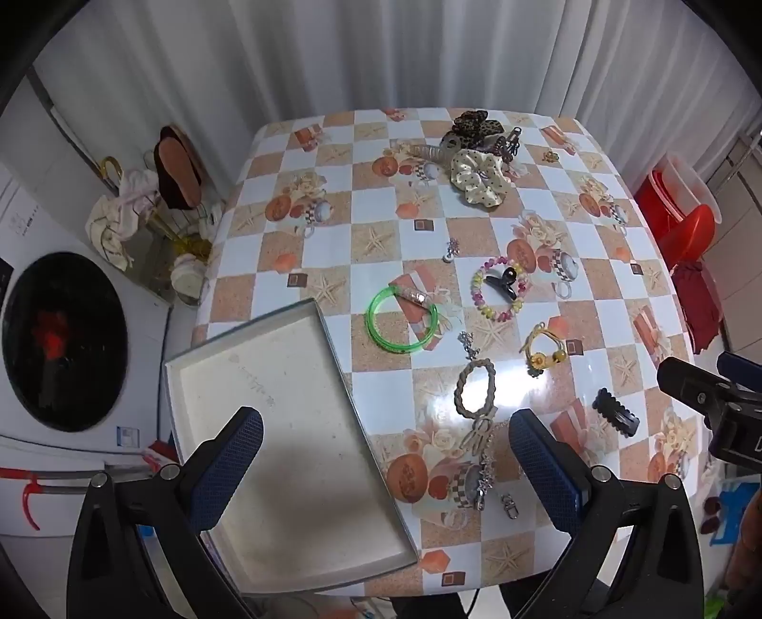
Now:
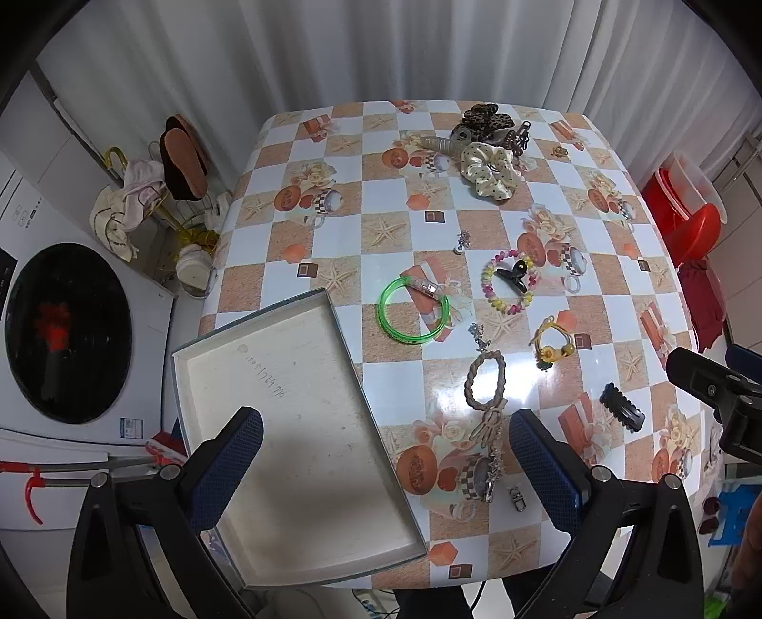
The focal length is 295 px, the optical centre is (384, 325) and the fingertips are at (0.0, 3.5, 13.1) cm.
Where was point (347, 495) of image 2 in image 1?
[339, 503]
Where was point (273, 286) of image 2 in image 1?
[264, 296]
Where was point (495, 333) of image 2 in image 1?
[484, 340]
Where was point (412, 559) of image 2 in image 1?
[404, 567]
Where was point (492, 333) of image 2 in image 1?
[482, 341]
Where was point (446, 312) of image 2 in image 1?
[435, 320]
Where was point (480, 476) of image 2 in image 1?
[471, 484]
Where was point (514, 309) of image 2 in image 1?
[503, 317]
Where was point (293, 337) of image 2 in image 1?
[284, 347]
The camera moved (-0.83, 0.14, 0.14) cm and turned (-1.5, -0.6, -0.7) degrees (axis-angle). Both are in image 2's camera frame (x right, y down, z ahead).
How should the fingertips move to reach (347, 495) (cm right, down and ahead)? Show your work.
In image 1: (339, 503)
Lens distortion: too large to triangulate
Depth: about 26.0 cm
Right of the camera: about -3.7 cm
Down from the camera: about 17.1 cm
From the fingertips = (right, down, depth) - fingertips = (-3.7, 17.1, 26.0) - (0.0, 3.5, 13.1) = (-3.7, 13.6, 12.9) cm
Between the fingers? no
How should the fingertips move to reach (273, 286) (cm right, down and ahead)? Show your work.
In image 1: (264, 296)
Lens distortion: small
Without the rotation = (264, 296) rotated by (1.5, 0.6, 0.7) degrees = (268, 287)
Disparity in x = 268 - 273 = -5 px, too small to triangulate
Depth: about 34.1 cm
Right of the camera: about -13.6 cm
Down from the camera: about -4.8 cm
From the fingertips = (right, down, depth) - fingertips = (-13.6, -4.8, 34.1) - (0.0, 3.5, 13.1) = (-13.6, -8.3, 21.0) cm
Between the fingers? no
